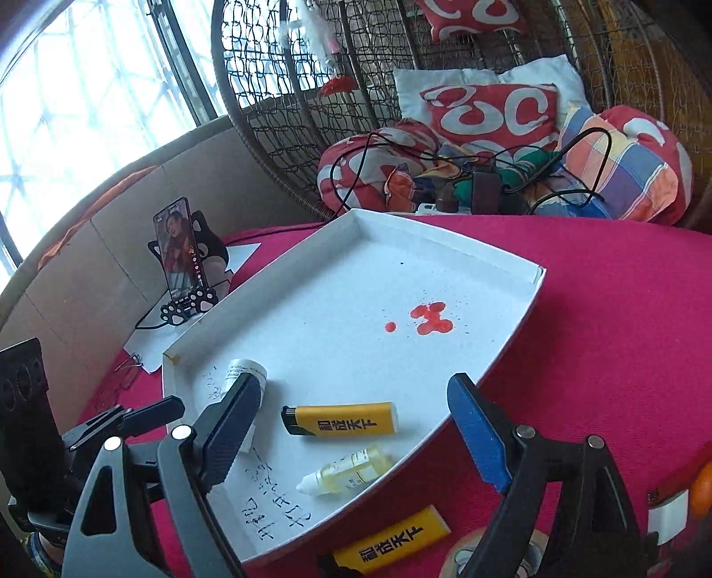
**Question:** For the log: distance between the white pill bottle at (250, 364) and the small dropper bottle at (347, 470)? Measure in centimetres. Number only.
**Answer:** 12.2

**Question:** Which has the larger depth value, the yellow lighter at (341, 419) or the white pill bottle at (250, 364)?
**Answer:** white pill bottle

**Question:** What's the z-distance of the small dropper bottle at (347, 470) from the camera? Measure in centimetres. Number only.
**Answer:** 14.1

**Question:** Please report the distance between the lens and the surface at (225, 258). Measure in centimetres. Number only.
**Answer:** 39.9

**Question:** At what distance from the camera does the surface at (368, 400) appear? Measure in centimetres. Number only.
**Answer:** 19.3

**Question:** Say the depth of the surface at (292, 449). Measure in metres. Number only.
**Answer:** 0.181

